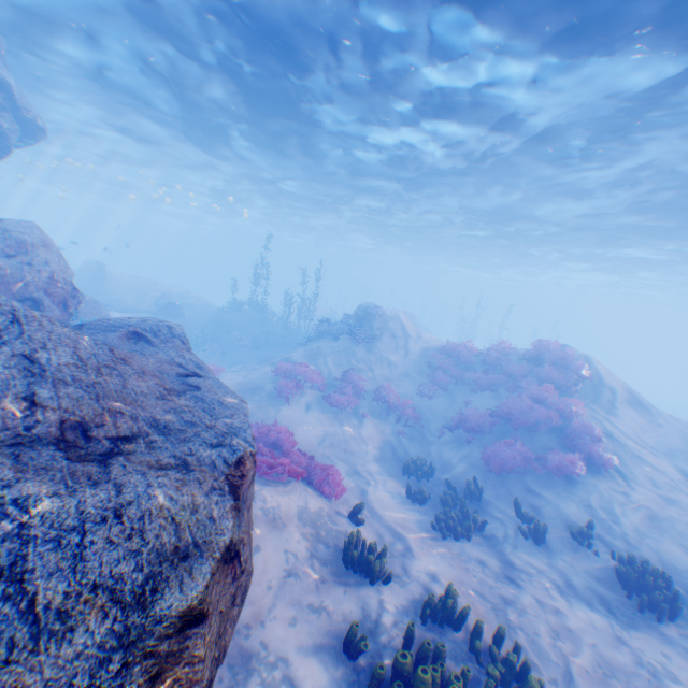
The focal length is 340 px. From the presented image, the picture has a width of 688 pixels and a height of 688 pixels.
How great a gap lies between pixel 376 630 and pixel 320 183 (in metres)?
26.0

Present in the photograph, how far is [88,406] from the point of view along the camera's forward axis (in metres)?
3.84

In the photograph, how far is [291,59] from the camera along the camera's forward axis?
12195mm

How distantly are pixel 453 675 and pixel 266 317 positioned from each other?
26889 millimetres

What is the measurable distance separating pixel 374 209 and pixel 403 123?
14.9 m

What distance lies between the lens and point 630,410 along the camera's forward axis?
14.2 meters

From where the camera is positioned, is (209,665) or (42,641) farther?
(209,665)

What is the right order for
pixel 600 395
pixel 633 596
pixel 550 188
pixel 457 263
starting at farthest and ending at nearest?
1. pixel 457 263
2. pixel 550 188
3. pixel 600 395
4. pixel 633 596

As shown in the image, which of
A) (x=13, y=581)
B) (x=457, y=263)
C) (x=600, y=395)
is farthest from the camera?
(x=457, y=263)

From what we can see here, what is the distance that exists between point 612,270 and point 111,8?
4381cm

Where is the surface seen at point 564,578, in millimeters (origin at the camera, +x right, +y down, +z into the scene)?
(4989, 5305, 7770)

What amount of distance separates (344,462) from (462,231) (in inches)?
1054

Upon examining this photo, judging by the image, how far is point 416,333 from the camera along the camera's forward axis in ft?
66.5

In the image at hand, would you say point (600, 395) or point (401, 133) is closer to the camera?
point (600, 395)

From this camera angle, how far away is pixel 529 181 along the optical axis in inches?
726

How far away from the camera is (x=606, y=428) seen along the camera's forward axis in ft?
42.1

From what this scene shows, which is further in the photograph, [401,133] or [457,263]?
[457,263]

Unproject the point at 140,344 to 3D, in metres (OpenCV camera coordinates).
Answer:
(-4.19, 0.01, 7.07)

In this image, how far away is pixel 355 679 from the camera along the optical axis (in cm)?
472

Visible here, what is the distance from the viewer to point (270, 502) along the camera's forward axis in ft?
23.7

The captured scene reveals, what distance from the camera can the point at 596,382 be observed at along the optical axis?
15133mm

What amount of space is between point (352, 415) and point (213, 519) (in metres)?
12.0

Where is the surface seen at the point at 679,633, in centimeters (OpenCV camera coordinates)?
(642, 554, 657)
